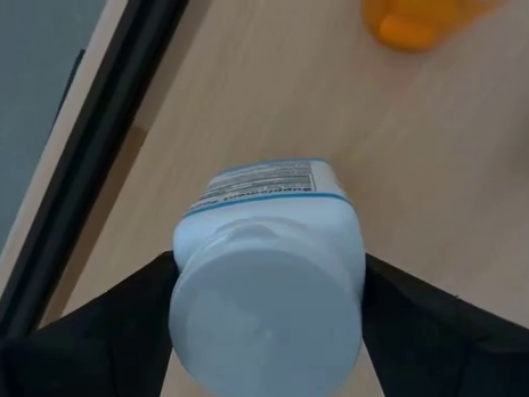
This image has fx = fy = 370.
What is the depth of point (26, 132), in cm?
110.4
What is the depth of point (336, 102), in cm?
14.1
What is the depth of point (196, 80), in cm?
14.7
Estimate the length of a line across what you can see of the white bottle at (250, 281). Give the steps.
True size ≈ 4.2 cm
Endpoints: (179, 278), (361, 287)
Size in pixels = √((361 - 179)² + (287 - 278)²) = 182 px
